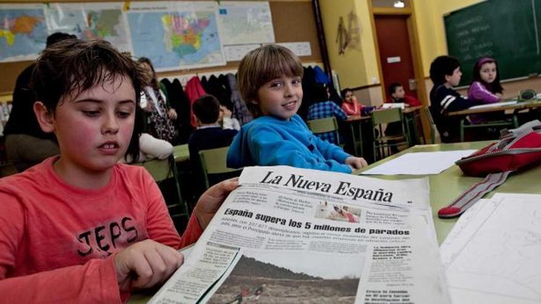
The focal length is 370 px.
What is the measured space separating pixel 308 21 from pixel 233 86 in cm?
181

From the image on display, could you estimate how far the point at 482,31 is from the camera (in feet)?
16.5

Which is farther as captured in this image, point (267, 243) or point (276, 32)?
point (276, 32)

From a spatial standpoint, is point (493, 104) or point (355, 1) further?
point (355, 1)

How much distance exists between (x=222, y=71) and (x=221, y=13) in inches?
30.6

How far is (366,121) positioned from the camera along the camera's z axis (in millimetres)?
4648

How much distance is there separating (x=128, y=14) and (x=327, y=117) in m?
2.62

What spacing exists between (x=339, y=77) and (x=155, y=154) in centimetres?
406

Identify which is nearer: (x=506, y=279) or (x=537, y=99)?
(x=506, y=279)

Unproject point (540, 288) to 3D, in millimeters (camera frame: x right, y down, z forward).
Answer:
(225, 114, 309)

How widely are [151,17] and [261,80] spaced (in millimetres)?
3735

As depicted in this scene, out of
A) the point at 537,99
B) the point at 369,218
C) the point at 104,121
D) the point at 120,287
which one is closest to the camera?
the point at 120,287

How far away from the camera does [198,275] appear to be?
0.42m

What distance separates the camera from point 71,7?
4.04 m

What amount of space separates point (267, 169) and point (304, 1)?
5.55m

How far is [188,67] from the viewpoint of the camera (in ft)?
15.4

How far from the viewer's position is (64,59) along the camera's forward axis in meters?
0.67

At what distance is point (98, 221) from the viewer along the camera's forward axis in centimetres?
68

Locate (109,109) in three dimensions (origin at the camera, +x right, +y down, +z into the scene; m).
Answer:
(-0.28, -0.07, 0.65)

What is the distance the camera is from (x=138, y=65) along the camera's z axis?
2.62 feet

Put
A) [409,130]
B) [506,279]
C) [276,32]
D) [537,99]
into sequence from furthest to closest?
[276,32]
[409,130]
[537,99]
[506,279]

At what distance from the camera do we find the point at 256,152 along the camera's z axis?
1170mm

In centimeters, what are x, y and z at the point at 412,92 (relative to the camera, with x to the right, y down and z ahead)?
(229, -96, 599)
